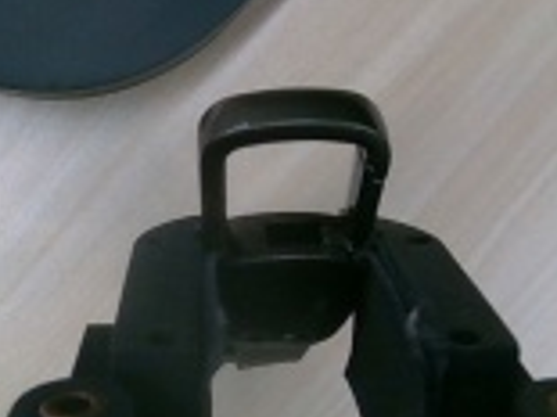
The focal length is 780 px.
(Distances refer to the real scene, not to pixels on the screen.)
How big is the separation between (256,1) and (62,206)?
89 millimetres

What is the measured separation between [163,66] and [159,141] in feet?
0.086

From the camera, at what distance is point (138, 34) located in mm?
244

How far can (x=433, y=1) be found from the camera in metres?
0.259

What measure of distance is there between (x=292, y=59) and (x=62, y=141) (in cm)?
7.7

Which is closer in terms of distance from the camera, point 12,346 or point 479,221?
point 12,346

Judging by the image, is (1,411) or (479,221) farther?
(479,221)

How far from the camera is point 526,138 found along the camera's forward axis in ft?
0.876

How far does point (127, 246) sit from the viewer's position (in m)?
0.246

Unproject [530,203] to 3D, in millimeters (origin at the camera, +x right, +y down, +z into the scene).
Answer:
(83, -2, 268)

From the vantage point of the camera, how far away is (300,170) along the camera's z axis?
25.5 centimetres

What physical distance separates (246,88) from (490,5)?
85mm

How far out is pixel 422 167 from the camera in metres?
0.261

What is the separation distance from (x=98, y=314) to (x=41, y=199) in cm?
4.1

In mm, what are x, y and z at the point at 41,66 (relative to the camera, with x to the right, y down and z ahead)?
(-74, -44, 238)

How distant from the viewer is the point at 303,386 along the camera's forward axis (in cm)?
25.9

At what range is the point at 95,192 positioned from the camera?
0.243 m

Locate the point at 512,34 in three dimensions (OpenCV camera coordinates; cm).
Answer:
(7.6, -5.7, 26.4)

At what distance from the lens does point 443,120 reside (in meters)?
0.262

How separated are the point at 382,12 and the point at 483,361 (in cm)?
19.6
